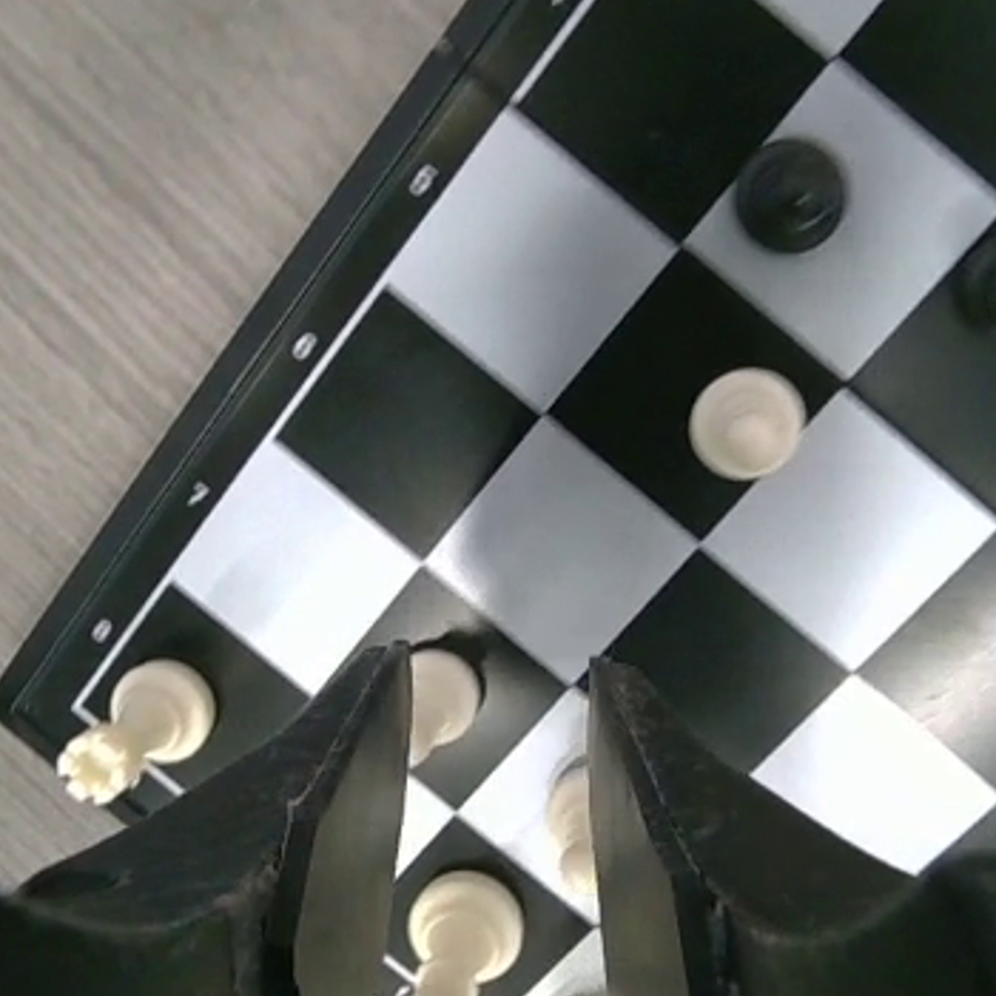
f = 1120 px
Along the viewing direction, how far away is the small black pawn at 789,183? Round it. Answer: 6 inches
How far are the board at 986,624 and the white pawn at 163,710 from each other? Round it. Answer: 5 inches
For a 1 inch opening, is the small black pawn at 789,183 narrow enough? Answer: yes
